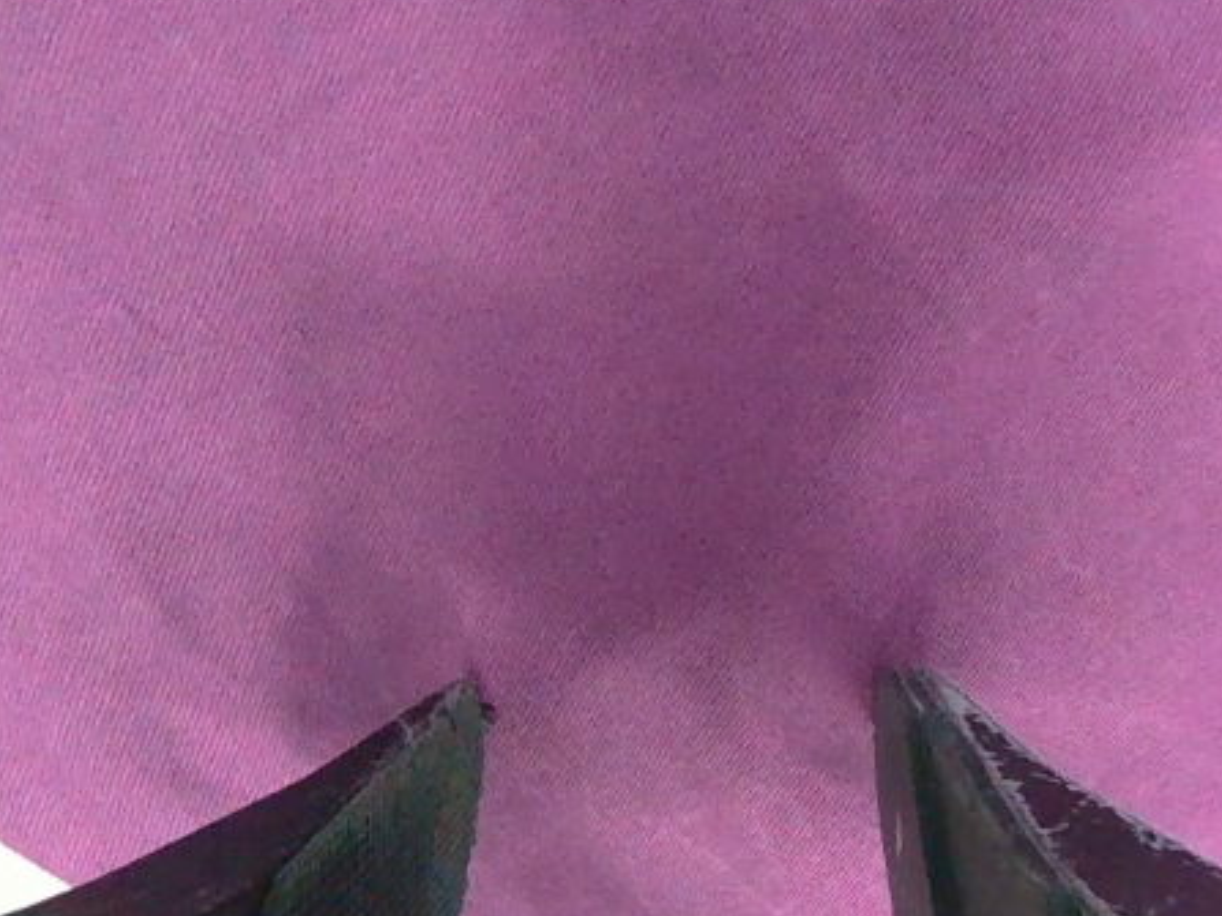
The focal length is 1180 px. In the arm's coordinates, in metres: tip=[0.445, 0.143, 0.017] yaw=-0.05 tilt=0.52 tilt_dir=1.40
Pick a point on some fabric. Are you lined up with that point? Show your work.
Fabric: at (665, 272)
Spot straight below the gripper: (695, 669)
Offset right in the image: about -0.004 m
Offset up in the image: about 0.051 m
Image right, in the arm's axes = (cos(yaw), sin(yaw)) = (cos(-0.05), sin(-0.05)) = (0.999, -0.050)
Image up, in the arm's axes = (-sin(yaw), cos(yaw)) = (0.050, 0.999)
Move = offset right * image right + offset up * image up = -0.004 * (0.999, -0.050) + 0.051 * (0.050, 0.999) = (-0.001, 0.051) m
New position = tip + move = (0.445, 0.143) + (-0.001, 0.051) = (0.444, 0.194) m
Length of the move = sqrt((-0.001)^2 + 0.051^2) = 0.051 m
Lined up (within 0.02 m)? 0.051 >= 0.02, so no
